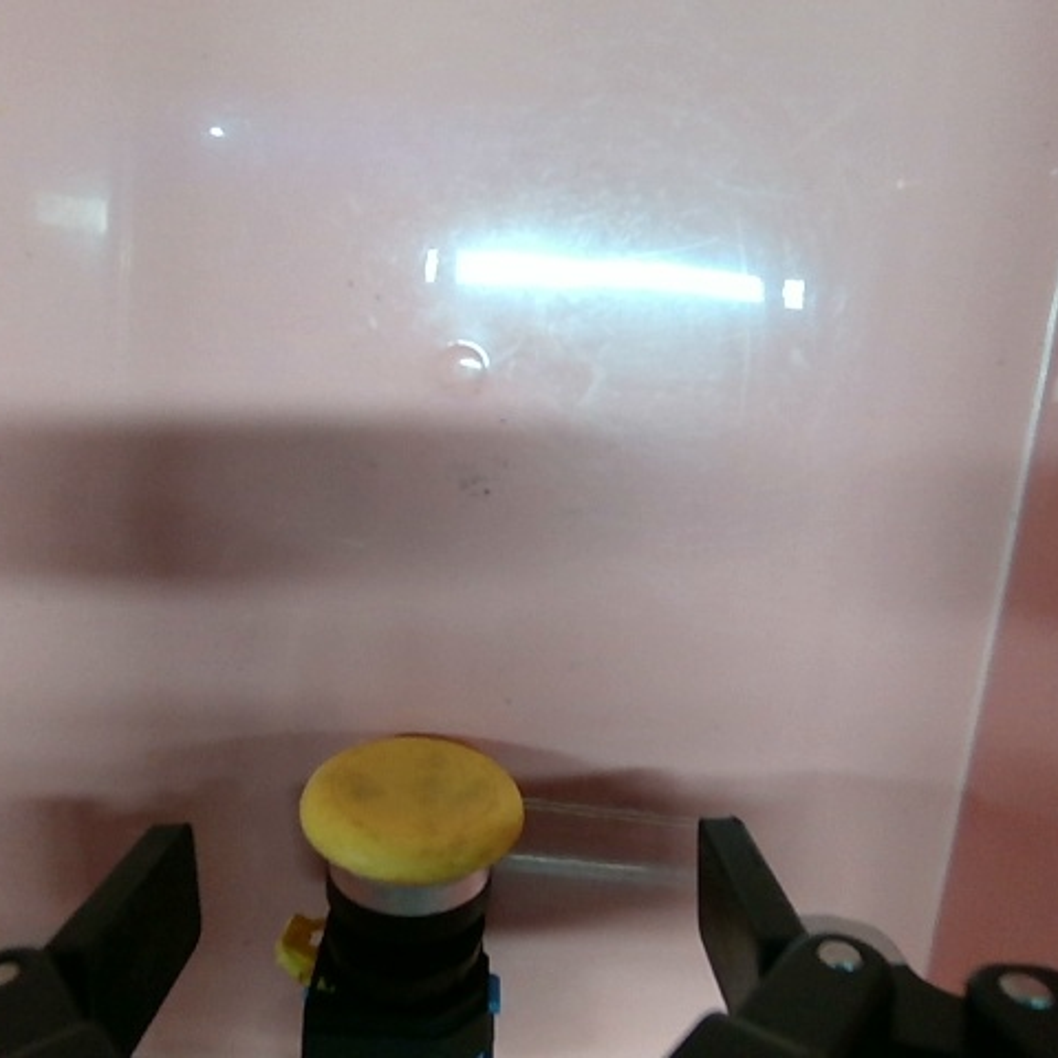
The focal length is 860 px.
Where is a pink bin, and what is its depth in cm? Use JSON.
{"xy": [501, 441], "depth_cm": 16.3}
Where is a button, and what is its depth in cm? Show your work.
Pixel: (408, 871)
Endpoints: (300, 811), (523, 811)
Apparent size = 523 - 300 = 223 px
Real size ≈ 3.9 cm
Depth = focal length * real size / apparent size = 860 * 3.9 / 223 = 15.0 cm
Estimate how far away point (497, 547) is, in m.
0.167
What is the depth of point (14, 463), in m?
0.163
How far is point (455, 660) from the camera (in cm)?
17.2
